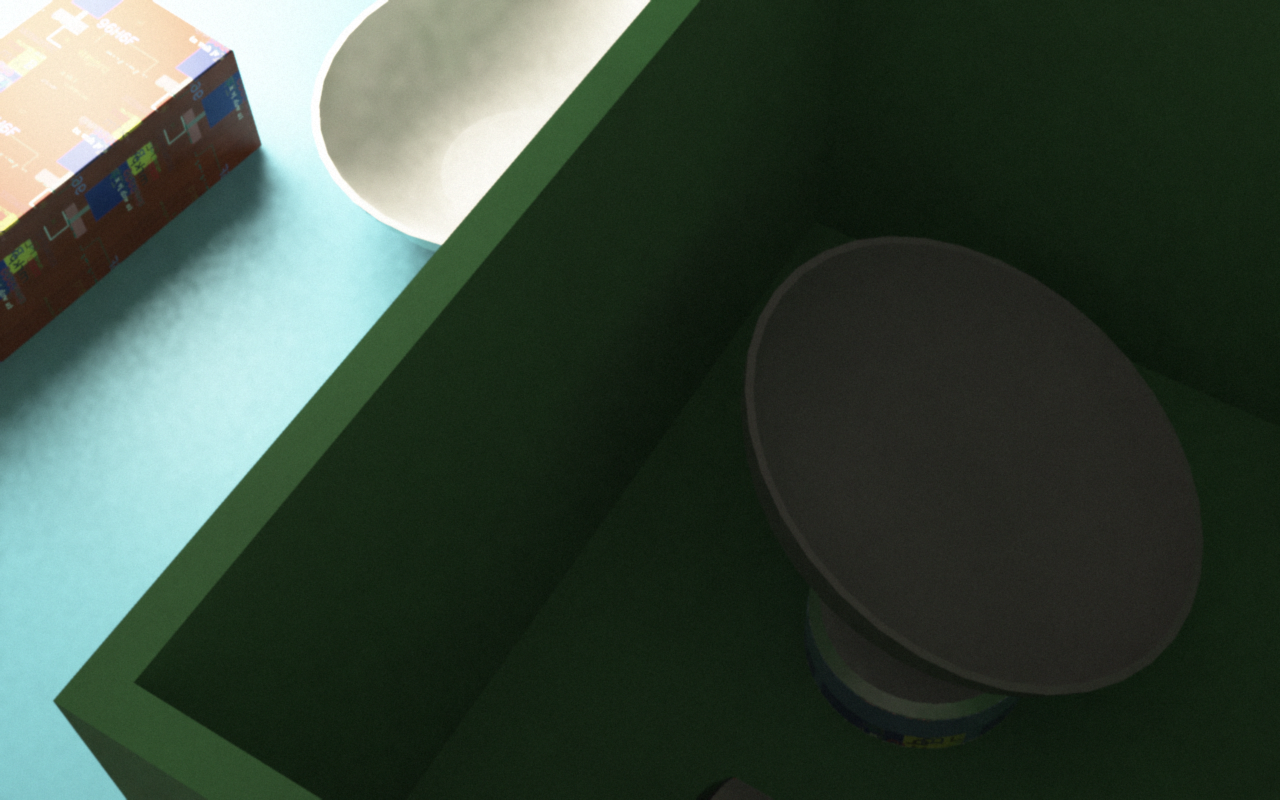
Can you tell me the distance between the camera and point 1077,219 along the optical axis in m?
0.670

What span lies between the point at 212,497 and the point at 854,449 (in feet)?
0.858

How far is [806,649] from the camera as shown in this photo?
635mm

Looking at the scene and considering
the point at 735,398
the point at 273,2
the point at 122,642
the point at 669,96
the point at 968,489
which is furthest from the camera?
the point at 273,2

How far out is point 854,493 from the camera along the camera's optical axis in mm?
609

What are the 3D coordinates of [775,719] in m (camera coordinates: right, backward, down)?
(0.050, -0.630, 0.118)

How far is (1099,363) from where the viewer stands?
64.1 cm

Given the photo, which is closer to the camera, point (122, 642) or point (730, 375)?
point (122, 642)

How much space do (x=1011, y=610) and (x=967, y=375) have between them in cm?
9.5

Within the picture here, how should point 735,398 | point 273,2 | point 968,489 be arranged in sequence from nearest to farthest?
1. point 968,489
2. point 735,398
3. point 273,2

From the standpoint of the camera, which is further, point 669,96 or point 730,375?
point 730,375

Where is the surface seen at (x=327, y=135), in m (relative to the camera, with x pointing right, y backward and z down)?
(-0.135, -0.737, -0.114)

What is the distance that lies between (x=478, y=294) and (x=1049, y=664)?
241 millimetres

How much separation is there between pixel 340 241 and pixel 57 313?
0.125 metres

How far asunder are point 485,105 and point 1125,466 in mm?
343

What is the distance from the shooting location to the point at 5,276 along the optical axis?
27.75 inches

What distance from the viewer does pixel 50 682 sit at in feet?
2.126

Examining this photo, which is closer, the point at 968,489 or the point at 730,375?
the point at 968,489

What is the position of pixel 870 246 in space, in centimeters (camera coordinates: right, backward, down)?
(8.3, -61.7, -5.5)

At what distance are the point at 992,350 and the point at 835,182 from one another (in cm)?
12.2

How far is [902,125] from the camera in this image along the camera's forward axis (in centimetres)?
68.5

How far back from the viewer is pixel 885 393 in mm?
639

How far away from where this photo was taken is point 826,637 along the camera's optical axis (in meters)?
0.611
